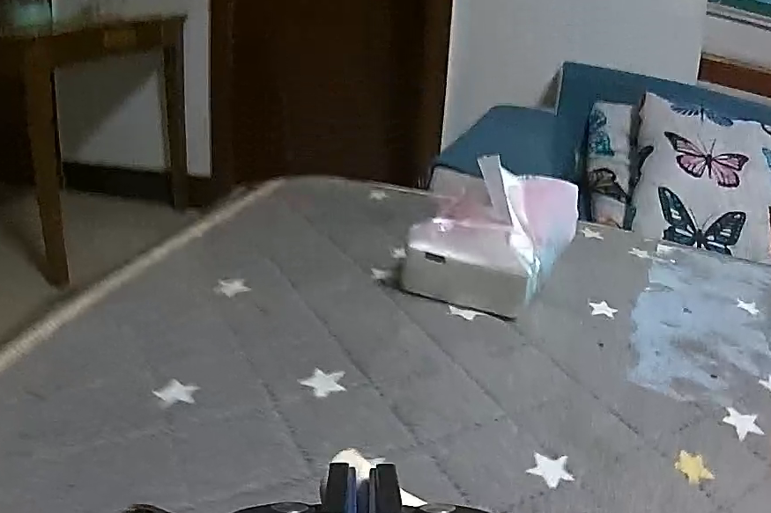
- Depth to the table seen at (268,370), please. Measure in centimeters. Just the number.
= 35.1
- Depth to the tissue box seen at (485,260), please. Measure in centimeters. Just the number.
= 40.4
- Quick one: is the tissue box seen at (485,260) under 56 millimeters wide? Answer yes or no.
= No.
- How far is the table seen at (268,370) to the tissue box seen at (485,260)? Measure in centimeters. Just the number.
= 15.2
